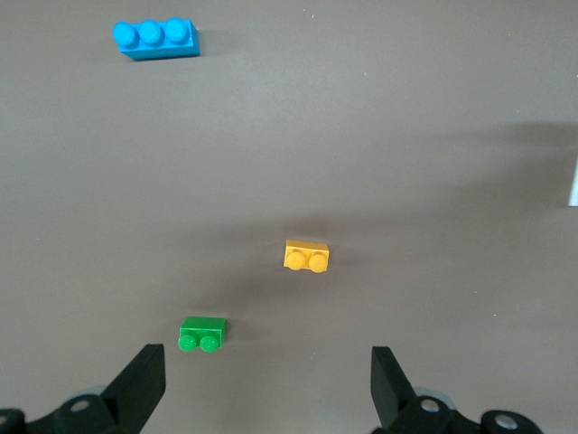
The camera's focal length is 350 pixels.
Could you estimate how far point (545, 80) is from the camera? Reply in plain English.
In camera coordinates, point (545, 80) has a depth of 495 millimetres.
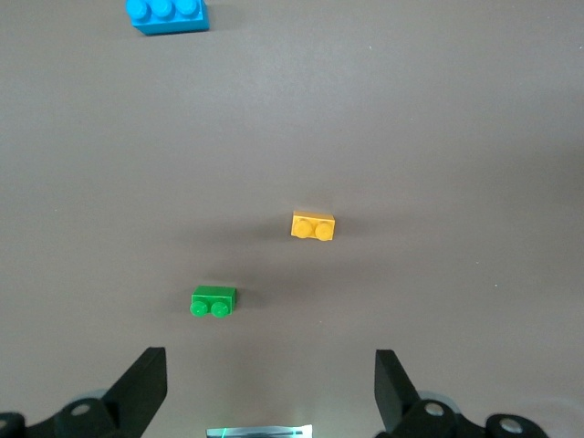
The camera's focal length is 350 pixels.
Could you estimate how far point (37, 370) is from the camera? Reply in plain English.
In camera coordinates, point (37, 370) has a depth of 613 millimetres.
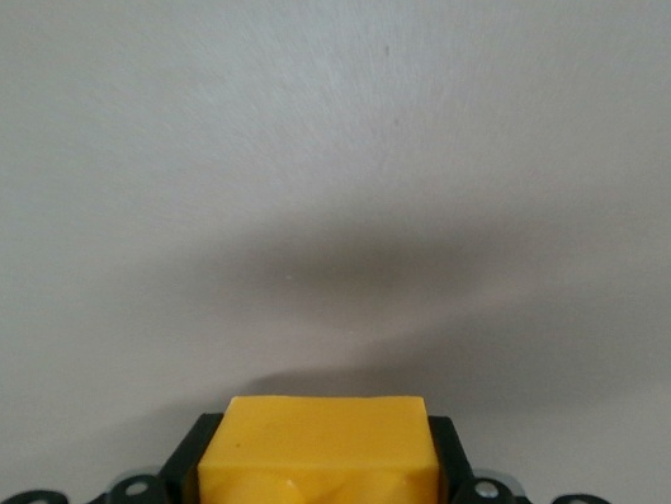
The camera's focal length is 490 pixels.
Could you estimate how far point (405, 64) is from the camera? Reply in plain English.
In camera coordinates, point (405, 64) has a depth of 176 millimetres.
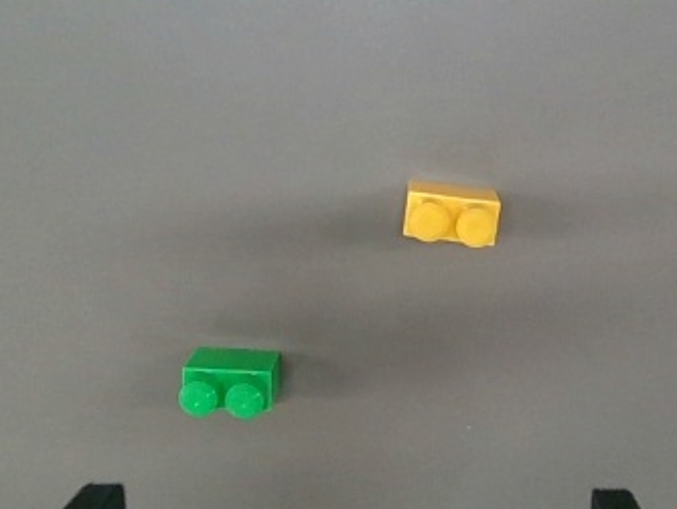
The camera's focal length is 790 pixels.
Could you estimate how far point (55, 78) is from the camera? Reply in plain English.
In camera coordinates, point (55, 78) has a depth of 550 millimetres.
